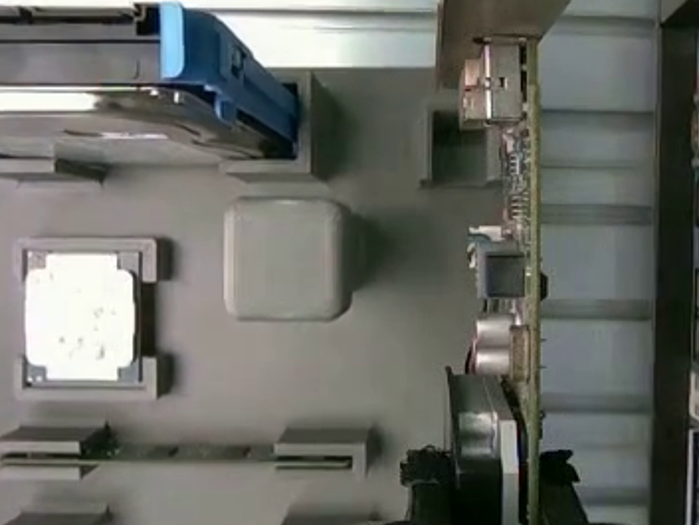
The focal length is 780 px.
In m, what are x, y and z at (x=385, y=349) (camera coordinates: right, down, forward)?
(0.015, 0.036, 0.325)

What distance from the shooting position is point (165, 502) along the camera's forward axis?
13.27 inches

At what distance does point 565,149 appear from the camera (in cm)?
31.9

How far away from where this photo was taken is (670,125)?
295 millimetres

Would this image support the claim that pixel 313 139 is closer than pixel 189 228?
Yes

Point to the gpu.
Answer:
(515, 159)

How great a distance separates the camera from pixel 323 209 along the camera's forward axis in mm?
184

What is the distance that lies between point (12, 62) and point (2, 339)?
7.46 inches

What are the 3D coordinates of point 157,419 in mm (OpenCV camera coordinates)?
(-79, 65, 336)

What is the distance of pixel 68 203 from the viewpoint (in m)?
0.337

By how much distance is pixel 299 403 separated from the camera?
32.9cm

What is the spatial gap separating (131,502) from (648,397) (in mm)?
221

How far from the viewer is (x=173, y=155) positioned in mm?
284

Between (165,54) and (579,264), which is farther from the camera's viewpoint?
(579,264)

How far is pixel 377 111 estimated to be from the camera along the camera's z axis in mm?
321

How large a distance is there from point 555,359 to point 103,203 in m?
0.199

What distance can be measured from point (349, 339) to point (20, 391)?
0.434ft

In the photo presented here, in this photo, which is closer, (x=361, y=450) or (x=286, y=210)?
(x=286, y=210)
